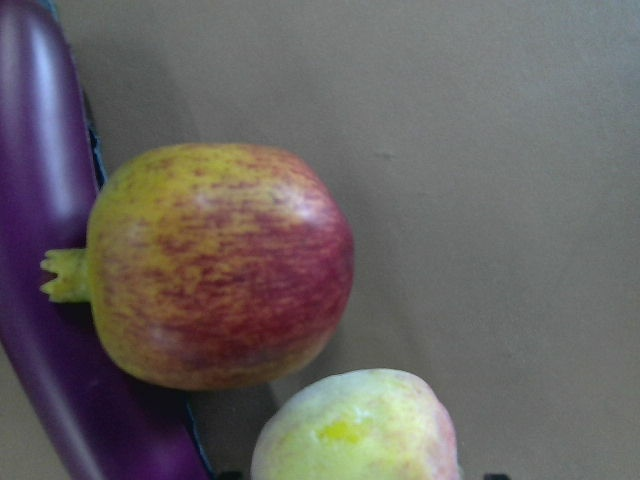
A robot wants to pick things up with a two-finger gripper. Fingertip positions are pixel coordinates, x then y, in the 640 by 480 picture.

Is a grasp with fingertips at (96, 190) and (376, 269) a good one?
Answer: Yes

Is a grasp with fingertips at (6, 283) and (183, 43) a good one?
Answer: No

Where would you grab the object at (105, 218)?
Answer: [[174, 394], [284, 126]]

